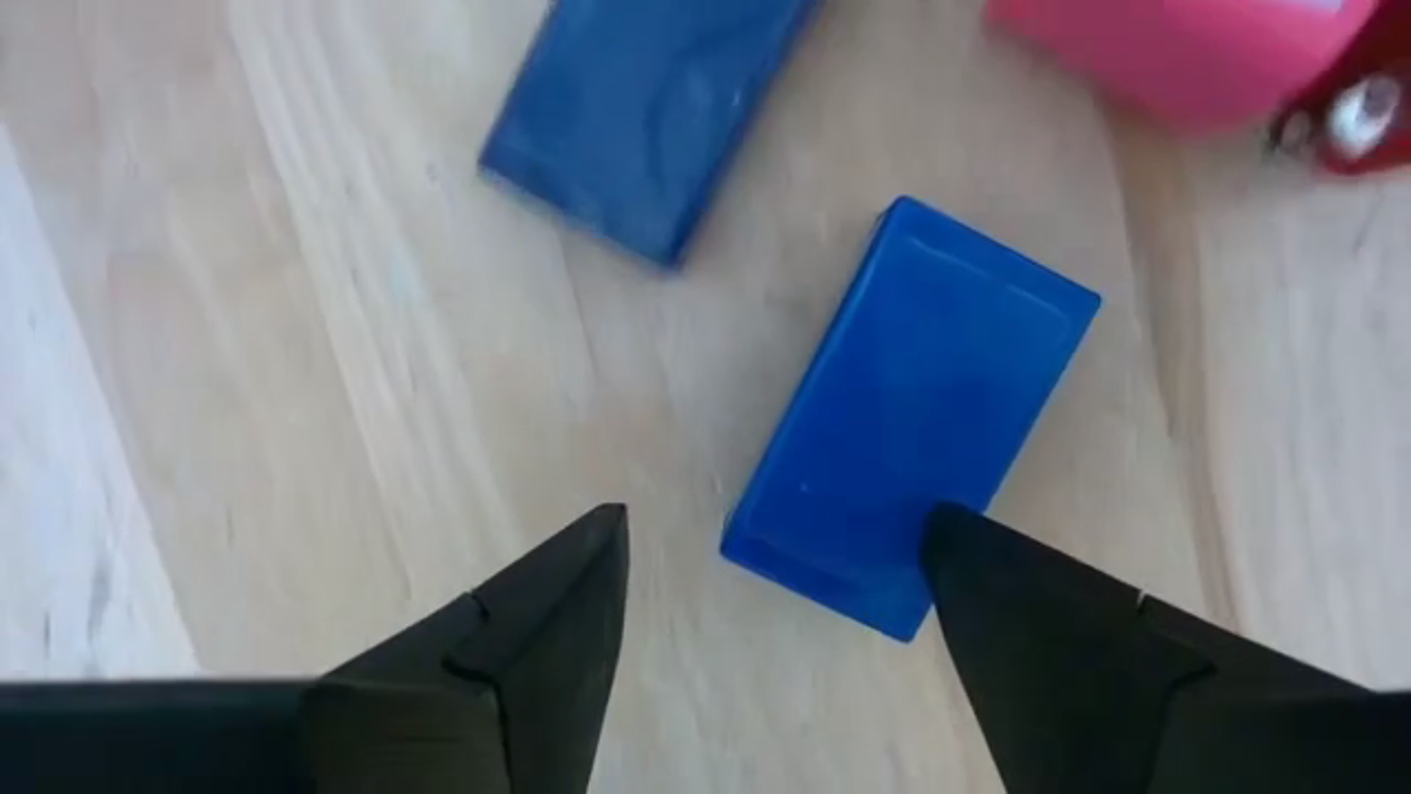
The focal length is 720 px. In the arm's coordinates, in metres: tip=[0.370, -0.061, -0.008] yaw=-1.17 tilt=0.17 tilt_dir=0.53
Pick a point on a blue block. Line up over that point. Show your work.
Blue block: pixel (909, 415)
Where the gripper would land: (777, 527)
Error right in the image: about 0.018 m
Error up in the image: about 0.019 m
Image right, in the arm's axes = (cos(yaw), sin(yaw)) = (cos(-1.17), sin(-1.17)) = (0.390, -0.921)
Image up, in the arm's axes = (-sin(yaw), cos(yaw)) = (0.921, 0.390)
Move = error right * image right + error up * image up = 0.018 * (0.390, -0.921) + 0.019 * (0.921, 0.390) = (0.025, -0.009) m
Goal = tip + move = (0.370, -0.061) + (0.025, -0.009) = (0.395, -0.070) m
Length of the move = sqrt(0.025^2 + (-0.009)^2) = 0.027 m
Lined up to begin with (within 0.02 m)? 0.027 >= 0.02, so no
